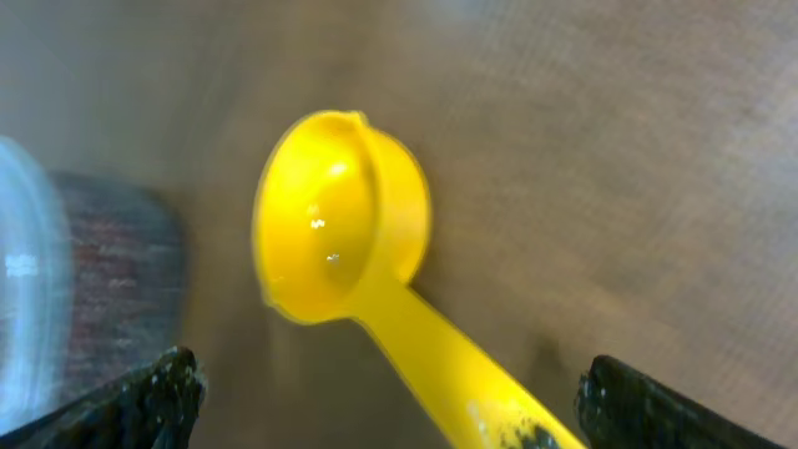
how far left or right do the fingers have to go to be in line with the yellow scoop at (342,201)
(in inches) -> Best guess: 0.8 inches left.
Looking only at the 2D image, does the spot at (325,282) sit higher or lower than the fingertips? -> In the 2D image, the spot at (325,282) appears higher than the fingertips.
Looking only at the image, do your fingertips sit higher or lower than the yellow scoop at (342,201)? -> In the image, the fingertips appear lower than the yellow scoop at (342,201).
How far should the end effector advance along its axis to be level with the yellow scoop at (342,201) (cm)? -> Still 7.2 centimetres.
